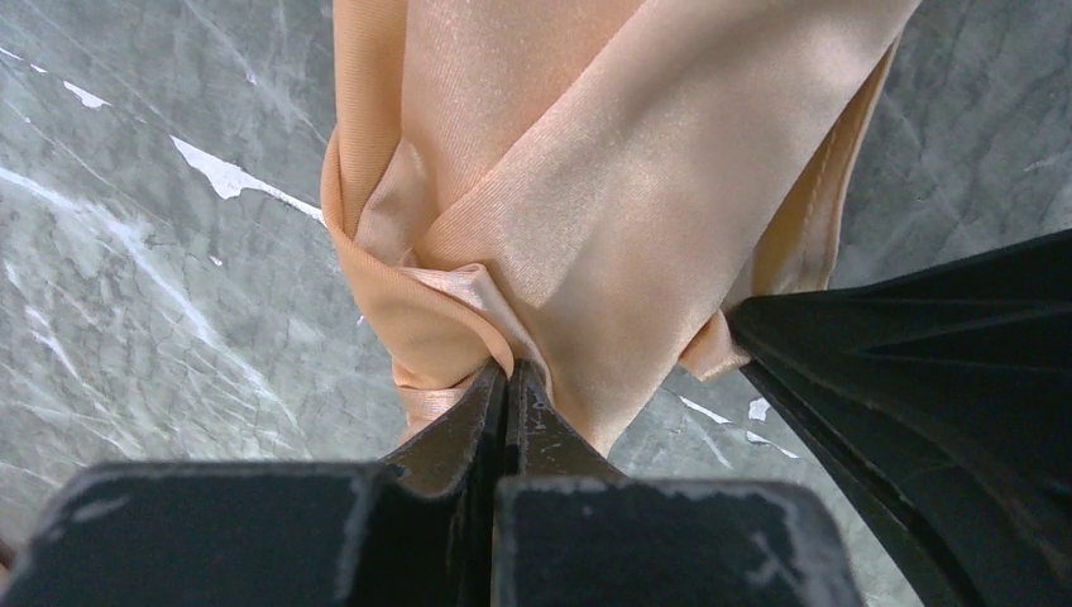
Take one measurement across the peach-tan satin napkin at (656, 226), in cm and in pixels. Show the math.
Physical size: about 12.1 cm
Edge pixels: (328, 226), (838, 226)
Apparent size = 838 - 328 = 510 px
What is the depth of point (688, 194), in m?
0.119
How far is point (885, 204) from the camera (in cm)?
12.9
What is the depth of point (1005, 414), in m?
0.078
